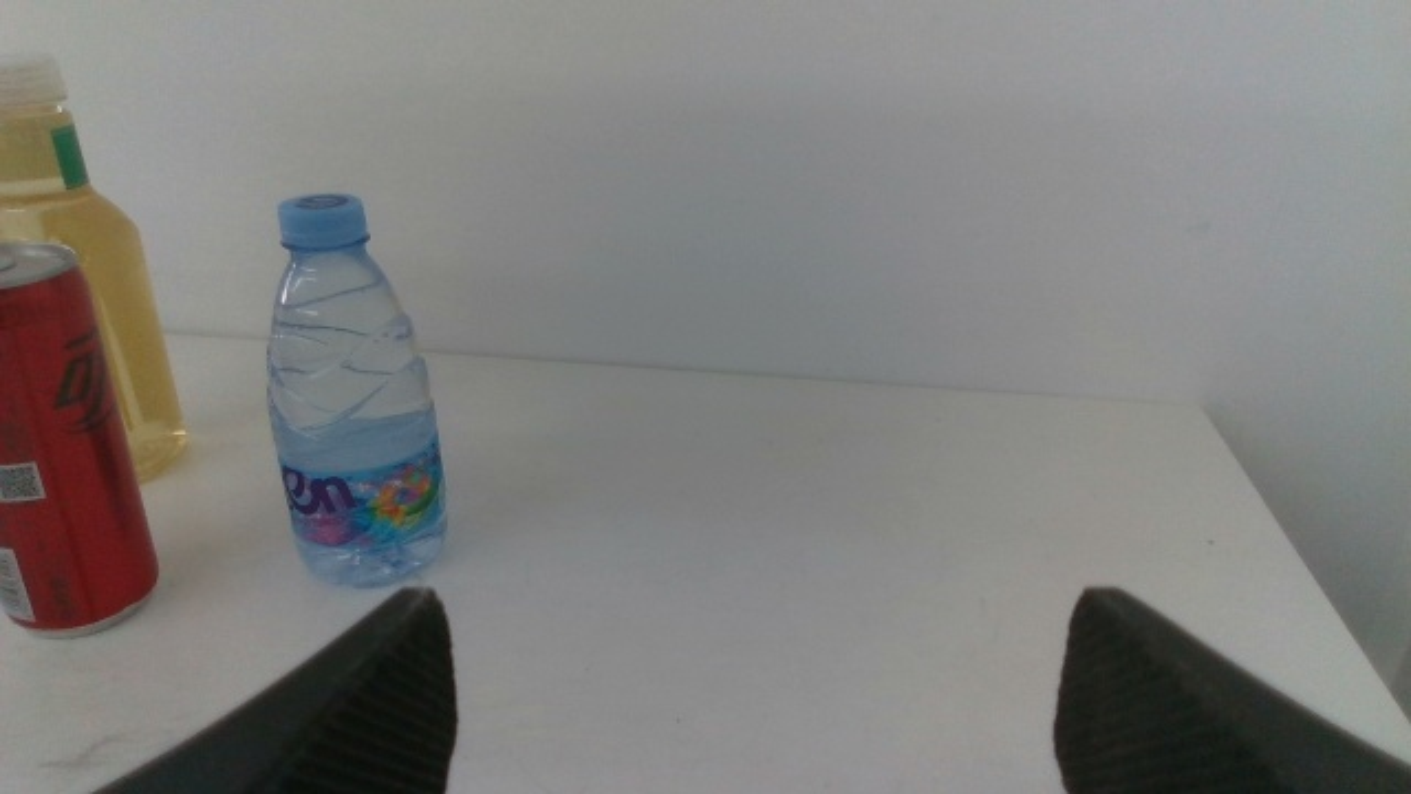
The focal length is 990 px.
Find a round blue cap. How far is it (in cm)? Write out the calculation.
Location: (320, 219)
Endpoints: (281, 221), (364, 221)
Span in the image = 364 - 281 = 83 px
Actual span: about 3.0 cm
Distance from the camera = focal length * actual span / span in the image = 990 * 3.0 / 83 = 35.8 cm
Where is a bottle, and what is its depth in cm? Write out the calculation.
Location: (349, 389)
Endpoints: (311, 197), (384, 583)
Span in the image = sqrt((384 - 311)^2 + (583 - 197)^2) = 393 px
Actual span: about 16.7 cm
Distance from the camera = focal length * actual span / span in the image = 990 * 16.7 / 393 = 42.1 cm
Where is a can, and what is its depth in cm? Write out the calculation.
Location: (76, 537)
Endpoints: (78, 267), (78, 634)
Span in the image = 634 - 267 = 367 px
Actual span: about 14.8 cm
Distance from the camera = focal length * actual span / span in the image = 990 * 14.8 / 367 = 39.9 cm
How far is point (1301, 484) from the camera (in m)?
0.643
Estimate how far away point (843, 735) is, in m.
0.366
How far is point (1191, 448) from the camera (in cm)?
58.0
